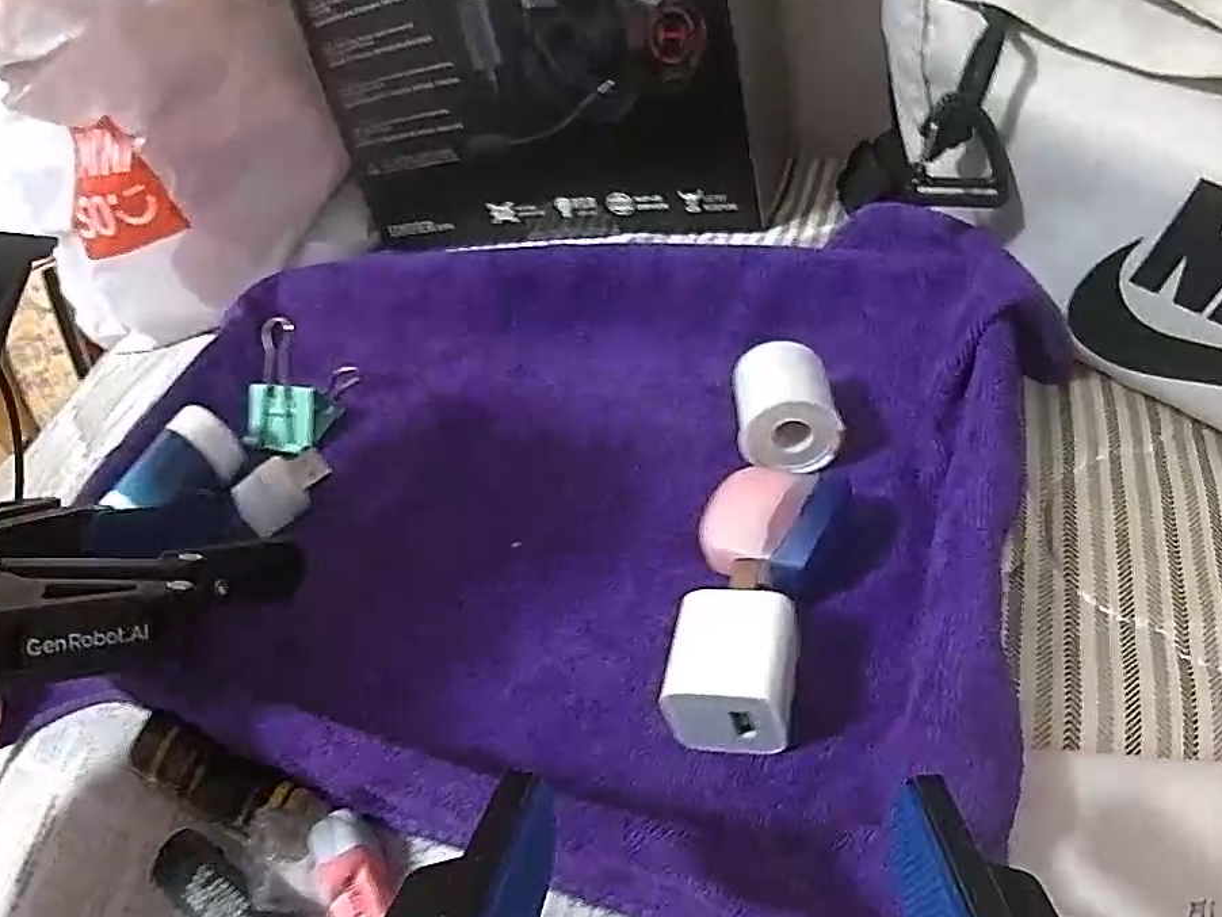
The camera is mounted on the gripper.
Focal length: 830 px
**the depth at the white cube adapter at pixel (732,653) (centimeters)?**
18.1 centimeters

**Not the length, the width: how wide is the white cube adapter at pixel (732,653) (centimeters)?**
2.8 centimeters

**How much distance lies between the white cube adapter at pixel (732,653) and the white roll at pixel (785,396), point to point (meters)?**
0.085 meters

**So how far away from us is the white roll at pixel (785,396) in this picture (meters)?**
0.230 meters

